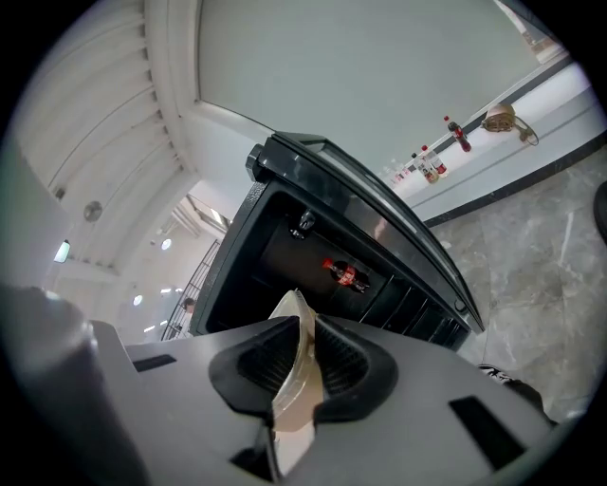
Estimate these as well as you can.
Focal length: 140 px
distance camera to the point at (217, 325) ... 0.282 m
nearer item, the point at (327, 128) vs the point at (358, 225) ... the point at (358, 225)
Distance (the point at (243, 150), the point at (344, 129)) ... 1.088 m
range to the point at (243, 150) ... 1.365 m
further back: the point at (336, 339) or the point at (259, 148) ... the point at (259, 148)
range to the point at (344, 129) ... 1.008 m
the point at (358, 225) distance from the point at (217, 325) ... 0.369 m
